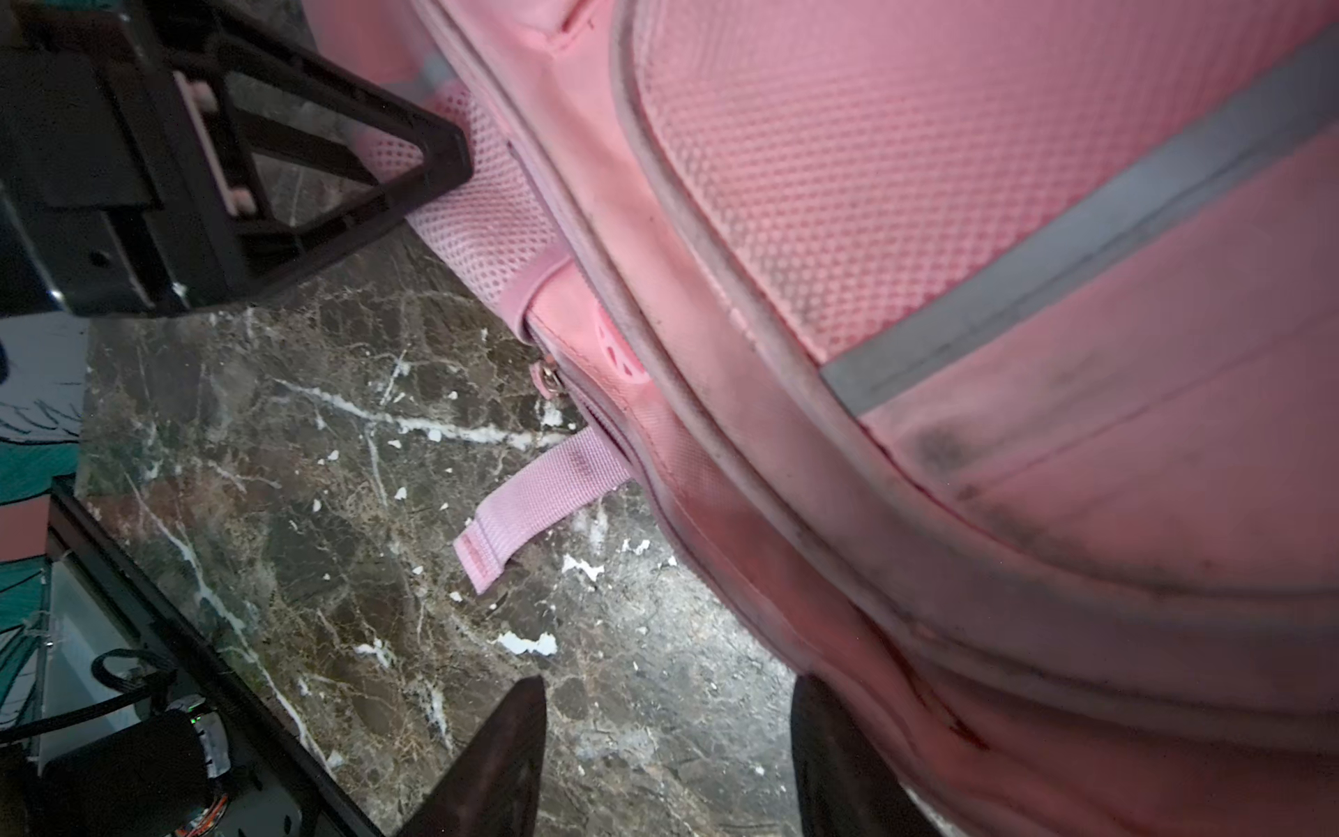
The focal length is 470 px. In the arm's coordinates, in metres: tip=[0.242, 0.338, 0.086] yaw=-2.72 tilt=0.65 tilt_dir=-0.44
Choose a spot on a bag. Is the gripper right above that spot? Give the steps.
Bag: at (909, 266)
Going straight down, the gripper lands at: (752, 596)
Offset right in the picture ≈ 0.045 m
Offset up in the picture ≈ 0.076 m
Picture right, in the arm's axes = (cos(yaw), sin(yaw)) = (cos(-2.72), sin(-2.72)) = (-0.912, -0.409)
Picture up, in the arm's axes = (-sin(yaw), cos(yaw)) = (0.409, -0.912)
Move = offset right × picture right + offset up × picture up = 0.045 × (-0.912, -0.409) + 0.076 × (0.409, -0.912) = (-0.010, -0.088) m
Goal = tip + move = (0.242, 0.338) + (-0.010, -0.088) = (0.232, 0.250) m
Length of the move = √((-0.010)² + (-0.088)²) = 0.089 m
Lined up (within 0.02 m)? 0.089 ≥ 0.02, so no
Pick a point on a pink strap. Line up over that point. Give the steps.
Pink strap: at (579, 472)
Going straight down, the gripper lands at: (752, 596)
Offset right in the picture ≈ -0.067 m
Offset up in the picture ≈ 0.038 m
Picture right, in the arm's axes = (cos(yaw), sin(yaw)) = (cos(-2.72), sin(-2.72)) = (-0.912, -0.409)
Picture up, in the arm's axes = (-sin(yaw), cos(yaw)) = (0.409, -0.912)
Move = offset right × picture right + offset up × picture up = -0.067 × (-0.912, -0.409) + 0.038 × (0.409, -0.912) = (0.077, -0.007) m
Goal = tip + move = (0.242, 0.338) + (0.077, -0.007) = (0.319, 0.331) m
Length of the move = √(0.077² + (-0.007)²) = 0.077 m
Already lined up (within 0.02 m)? 0.077 ≥ 0.02, so no
